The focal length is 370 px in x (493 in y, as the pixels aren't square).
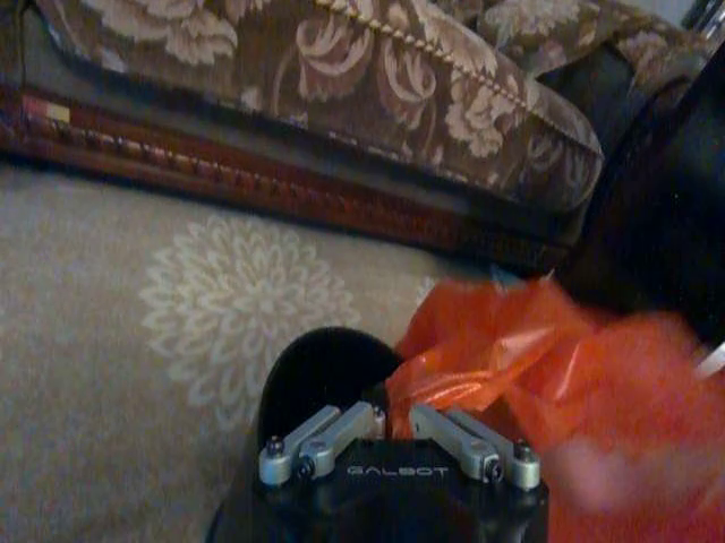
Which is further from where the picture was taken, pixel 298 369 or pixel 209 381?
pixel 209 381

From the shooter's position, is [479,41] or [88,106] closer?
[88,106]

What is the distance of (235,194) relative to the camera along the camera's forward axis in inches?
30.47

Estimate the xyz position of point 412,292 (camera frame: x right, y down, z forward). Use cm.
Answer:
(12.5, 3.5, 102.7)

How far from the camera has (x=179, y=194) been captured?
817 mm

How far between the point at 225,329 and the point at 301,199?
0.925 feet

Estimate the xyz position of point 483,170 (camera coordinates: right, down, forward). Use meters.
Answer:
(0.270, -0.185, 0.865)

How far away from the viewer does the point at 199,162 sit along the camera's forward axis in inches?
28.01

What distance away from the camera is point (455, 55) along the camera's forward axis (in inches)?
29.00

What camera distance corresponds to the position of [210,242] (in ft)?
2.561

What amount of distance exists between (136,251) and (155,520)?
379 millimetres

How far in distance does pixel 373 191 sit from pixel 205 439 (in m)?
0.558

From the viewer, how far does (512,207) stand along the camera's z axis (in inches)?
44.67

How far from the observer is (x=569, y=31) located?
3.708 ft

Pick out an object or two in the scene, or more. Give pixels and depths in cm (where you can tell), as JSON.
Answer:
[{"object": "bag", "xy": [532, 363]}, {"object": "bin", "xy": [323, 372], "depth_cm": 46.3}]

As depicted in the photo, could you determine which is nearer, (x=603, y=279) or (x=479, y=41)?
(x=603, y=279)

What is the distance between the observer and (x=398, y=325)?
0.922 metres

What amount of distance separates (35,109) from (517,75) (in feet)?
3.042
